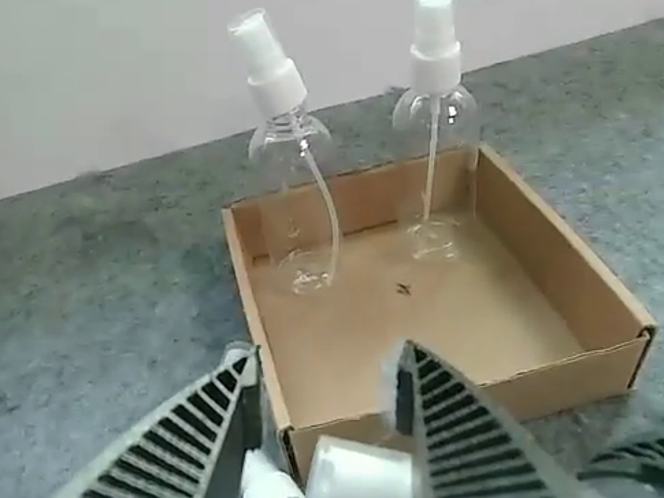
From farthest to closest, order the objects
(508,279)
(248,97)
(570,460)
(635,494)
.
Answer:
(248,97) → (508,279) → (570,460) → (635,494)

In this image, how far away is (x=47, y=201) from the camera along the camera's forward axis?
427 millimetres

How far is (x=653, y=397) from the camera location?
10.59 inches

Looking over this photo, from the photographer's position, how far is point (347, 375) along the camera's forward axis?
0.956 ft

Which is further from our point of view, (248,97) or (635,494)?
(248,97)

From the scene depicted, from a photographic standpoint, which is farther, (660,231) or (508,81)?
(508,81)

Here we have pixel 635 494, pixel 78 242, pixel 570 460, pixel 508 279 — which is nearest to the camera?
pixel 635 494

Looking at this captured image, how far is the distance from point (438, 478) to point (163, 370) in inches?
9.55

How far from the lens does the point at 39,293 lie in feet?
1.173

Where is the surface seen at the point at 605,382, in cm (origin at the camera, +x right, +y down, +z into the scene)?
(11.2, 5.5, 26.0)

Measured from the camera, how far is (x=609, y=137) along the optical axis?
1.357ft

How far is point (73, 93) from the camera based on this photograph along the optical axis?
413 millimetres

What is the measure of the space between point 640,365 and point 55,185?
0.386 m

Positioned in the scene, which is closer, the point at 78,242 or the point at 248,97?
the point at 78,242

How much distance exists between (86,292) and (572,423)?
0.868 ft

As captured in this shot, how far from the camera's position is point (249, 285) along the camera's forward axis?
11.23 inches

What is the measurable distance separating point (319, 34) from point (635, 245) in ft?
0.818

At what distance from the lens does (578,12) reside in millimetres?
501

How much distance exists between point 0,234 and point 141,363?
17.0cm

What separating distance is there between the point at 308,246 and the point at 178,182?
0.137m

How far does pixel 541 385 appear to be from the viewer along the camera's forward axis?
0.811 feet

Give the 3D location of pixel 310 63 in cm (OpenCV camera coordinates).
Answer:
(-1.6, -13.5, 45.5)

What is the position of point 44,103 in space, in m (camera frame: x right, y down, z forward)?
(-0.193, -0.098, 0.410)
